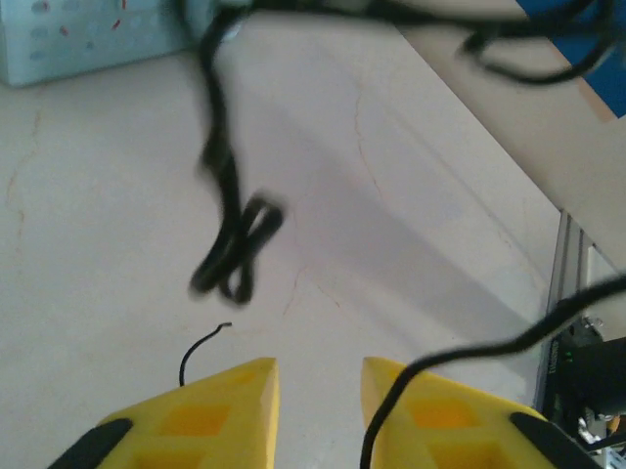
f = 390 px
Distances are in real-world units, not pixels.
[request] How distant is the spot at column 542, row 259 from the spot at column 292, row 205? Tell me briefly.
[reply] Roughly 14.1 inches.
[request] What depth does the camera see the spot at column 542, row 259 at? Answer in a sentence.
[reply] I'd estimate 18.7 inches.
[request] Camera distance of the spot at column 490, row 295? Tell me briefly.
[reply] About 14.8 inches.
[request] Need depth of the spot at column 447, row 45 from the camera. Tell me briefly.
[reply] Roughly 22.4 inches.
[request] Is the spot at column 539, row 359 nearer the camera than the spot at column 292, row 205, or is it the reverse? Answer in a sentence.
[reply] It's the spot at column 292, row 205.
